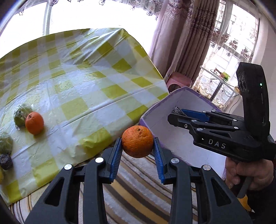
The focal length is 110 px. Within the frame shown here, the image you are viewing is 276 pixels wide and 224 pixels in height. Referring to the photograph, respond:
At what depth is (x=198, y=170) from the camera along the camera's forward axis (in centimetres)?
6.5

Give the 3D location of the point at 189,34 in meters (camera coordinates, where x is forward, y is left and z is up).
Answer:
(1.054, -0.726, 1.144)

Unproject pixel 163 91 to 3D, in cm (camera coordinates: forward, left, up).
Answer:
(33.2, -8.0, 7.5)

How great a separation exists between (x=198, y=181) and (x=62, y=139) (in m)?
0.200

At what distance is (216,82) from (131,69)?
5.654 feet

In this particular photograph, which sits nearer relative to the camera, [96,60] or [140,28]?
[96,60]

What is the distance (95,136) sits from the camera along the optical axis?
0.569 feet

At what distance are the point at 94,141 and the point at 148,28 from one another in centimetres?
112.6

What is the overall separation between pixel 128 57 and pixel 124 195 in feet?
1.365

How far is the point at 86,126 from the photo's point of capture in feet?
0.602

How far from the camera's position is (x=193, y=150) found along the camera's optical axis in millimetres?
321

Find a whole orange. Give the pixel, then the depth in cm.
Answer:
(137, 143), 10.3 cm

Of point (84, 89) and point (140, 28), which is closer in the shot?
point (84, 89)

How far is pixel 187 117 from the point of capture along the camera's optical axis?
14.5cm

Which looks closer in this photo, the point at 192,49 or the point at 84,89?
the point at 84,89

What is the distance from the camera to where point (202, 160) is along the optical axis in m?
0.297

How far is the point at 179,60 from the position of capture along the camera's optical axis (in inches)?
53.54

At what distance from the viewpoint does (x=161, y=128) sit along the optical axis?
1.200 ft
